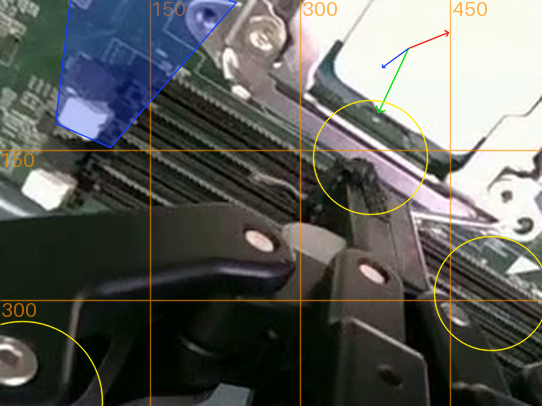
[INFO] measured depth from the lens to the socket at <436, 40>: 0.17 m
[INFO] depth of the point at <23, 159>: 0.20 m
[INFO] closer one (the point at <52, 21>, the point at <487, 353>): the point at <487, 353>
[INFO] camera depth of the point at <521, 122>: 0.18 m
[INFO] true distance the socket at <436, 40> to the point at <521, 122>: 0.03 m
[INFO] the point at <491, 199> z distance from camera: 0.19 m
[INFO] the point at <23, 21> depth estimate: 0.18 m
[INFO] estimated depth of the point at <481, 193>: 0.19 m
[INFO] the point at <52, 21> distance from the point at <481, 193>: 0.11 m
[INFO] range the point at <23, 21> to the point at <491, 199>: 0.12 m
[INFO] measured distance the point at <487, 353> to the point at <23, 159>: 0.13 m
